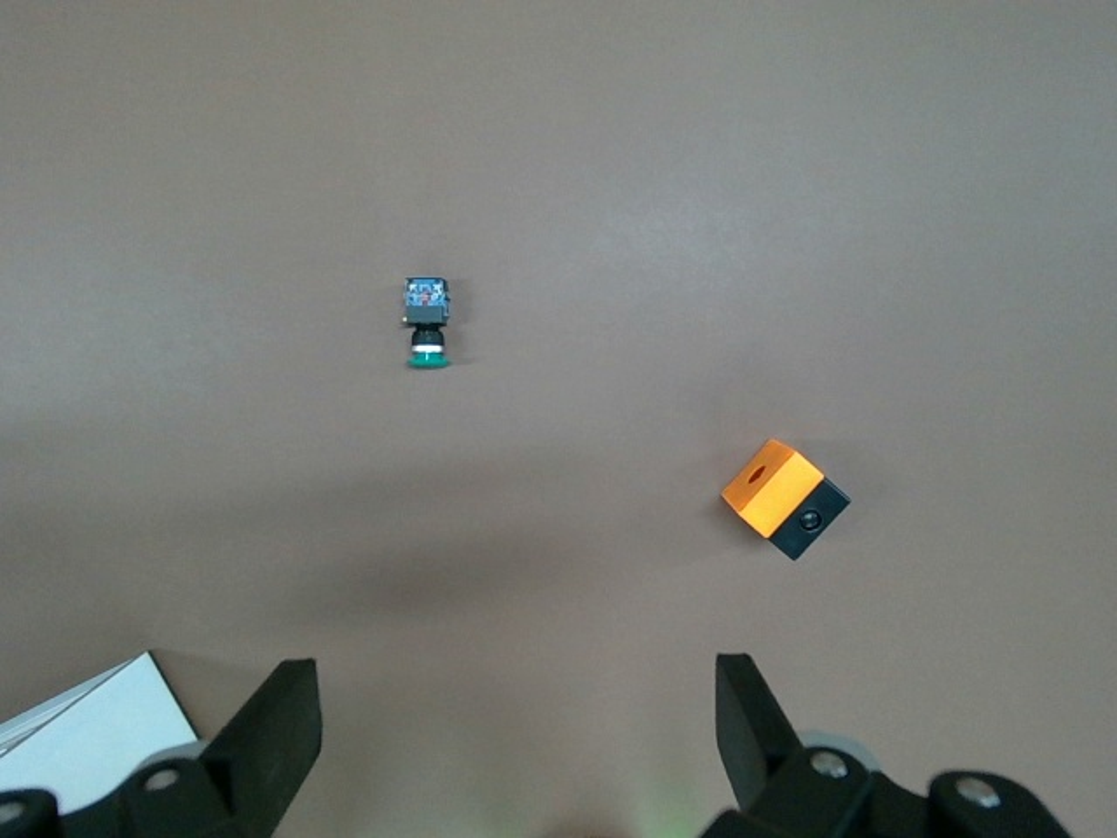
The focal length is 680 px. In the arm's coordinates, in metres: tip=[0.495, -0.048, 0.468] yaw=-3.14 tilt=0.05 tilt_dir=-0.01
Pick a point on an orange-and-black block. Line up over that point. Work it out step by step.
Orange-and-black block: pixel (786, 498)
Spot straight below the gripper: (571, 427)
Error right in the image ≈ 0.180 m
Error up in the image ≈ -0.051 m
Image right, in the arm's axes = (cos(yaw), sin(yaw)) = (cos(-3.14), sin(-3.14)) = (-1.000, -0.002)
Image up, in the arm's axes = (-sin(yaw), cos(yaw)) = (0.002, -1.000)
Move = error right × image right + error up × image up = 0.180 × (-1.000, -0.002) + (-0.051) × (0.002, -1.000) = (-0.180, 0.051) m
Target = tip + move = (0.495, -0.048) + (-0.180, 0.051) = (0.315, 0.003) m
Distance to move = √((-0.180)² + 0.051²) = 0.187 m
Lined up before moving (within 0.02 m)? 0.187 ≥ 0.02, so no
